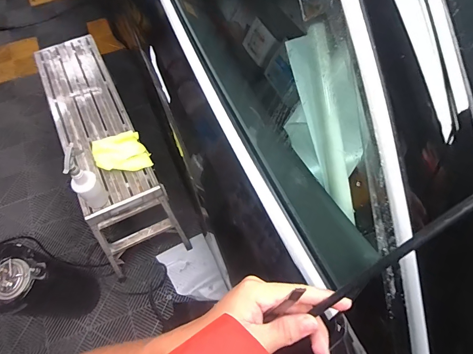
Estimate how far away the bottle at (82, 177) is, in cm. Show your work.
Edges: (65, 148), (104, 206)
Physical span: about 24.4 cm
Span in pixels = sqrt((104 - 65)^2 + (206 - 148)^2) = 70 px
Focal length: about 310 px
Depth = focal length * physical span / span in pixels = 310 * 24.4 / 70 = 108.1 cm
